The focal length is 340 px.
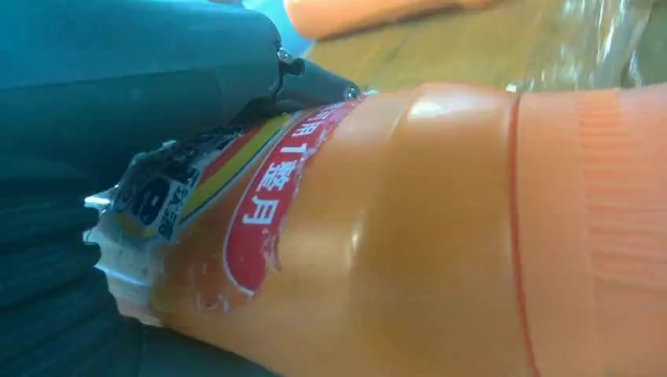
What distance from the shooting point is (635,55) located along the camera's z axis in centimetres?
18.7
